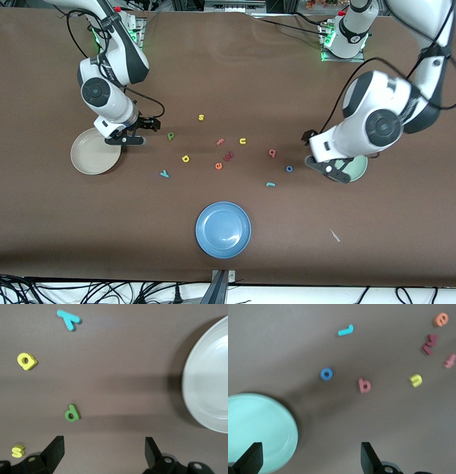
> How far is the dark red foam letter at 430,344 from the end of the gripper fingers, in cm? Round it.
36
